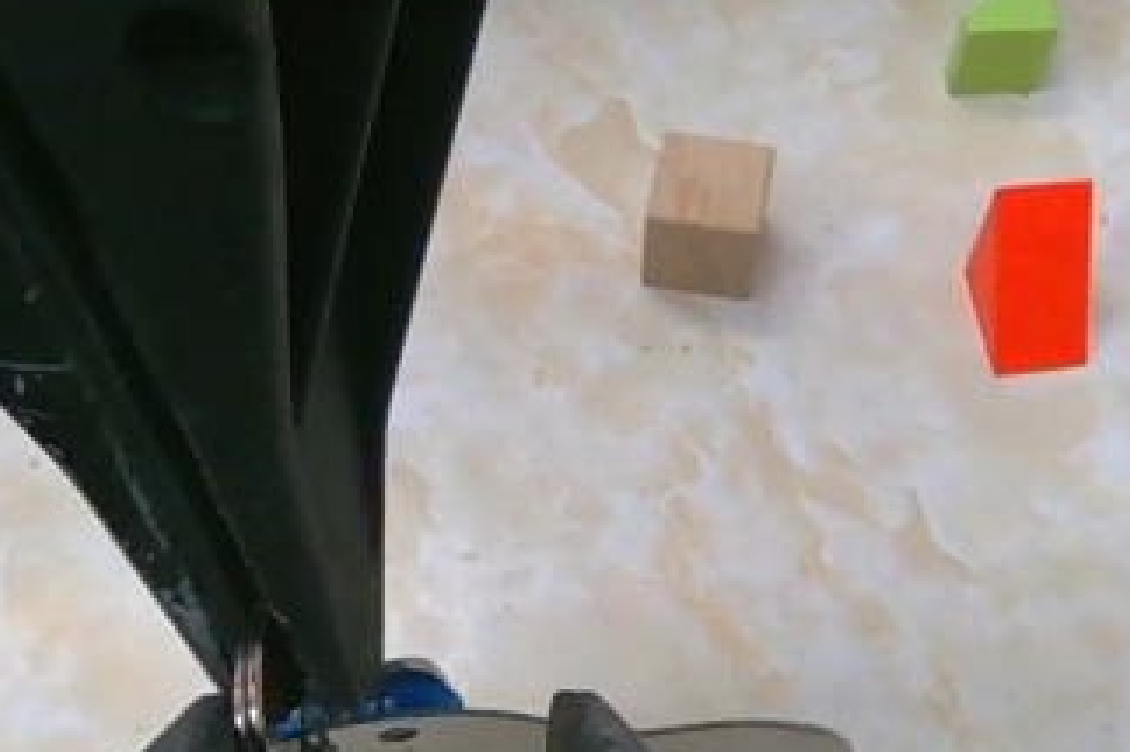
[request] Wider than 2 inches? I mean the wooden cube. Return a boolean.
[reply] false
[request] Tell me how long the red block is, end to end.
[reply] 1.9 inches
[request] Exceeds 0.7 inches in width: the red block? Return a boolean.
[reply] true
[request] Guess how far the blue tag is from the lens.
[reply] 6.2 inches
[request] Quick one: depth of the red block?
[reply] 15.4 inches
